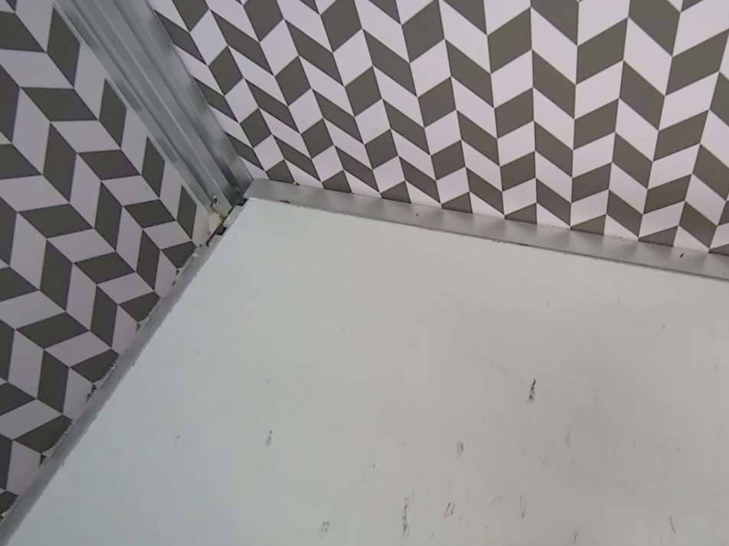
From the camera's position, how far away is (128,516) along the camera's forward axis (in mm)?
305

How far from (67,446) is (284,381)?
163 millimetres

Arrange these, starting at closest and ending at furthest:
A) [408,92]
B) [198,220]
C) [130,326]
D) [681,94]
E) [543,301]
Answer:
[681,94] → [543,301] → [408,92] → [130,326] → [198,220]

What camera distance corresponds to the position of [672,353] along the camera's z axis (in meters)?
0.268

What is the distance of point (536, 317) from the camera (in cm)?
31.0

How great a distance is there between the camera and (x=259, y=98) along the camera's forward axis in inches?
16.51

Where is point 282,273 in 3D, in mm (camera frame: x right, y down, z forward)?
(-49, 3, 385)

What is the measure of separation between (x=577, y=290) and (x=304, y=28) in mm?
225

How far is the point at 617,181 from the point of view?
0.311 m

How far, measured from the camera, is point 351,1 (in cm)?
32.6

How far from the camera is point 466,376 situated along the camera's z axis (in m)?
0.298

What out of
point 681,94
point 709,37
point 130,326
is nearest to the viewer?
point 709,37

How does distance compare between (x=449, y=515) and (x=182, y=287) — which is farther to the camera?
(x=182, y=287)

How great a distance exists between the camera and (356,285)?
365 mm

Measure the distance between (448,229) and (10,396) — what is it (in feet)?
0.949

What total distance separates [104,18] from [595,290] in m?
0.336

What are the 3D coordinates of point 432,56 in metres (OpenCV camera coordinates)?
(0.045, -0.118, 0.323)

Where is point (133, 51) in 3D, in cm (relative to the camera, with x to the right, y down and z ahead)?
(-13.2, -12.5, 40.2)

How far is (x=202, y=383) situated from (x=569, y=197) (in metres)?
0.259

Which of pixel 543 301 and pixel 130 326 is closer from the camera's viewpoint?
pixel 543 301

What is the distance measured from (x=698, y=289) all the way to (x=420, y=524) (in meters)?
0.222

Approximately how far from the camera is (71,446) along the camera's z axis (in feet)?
1.293
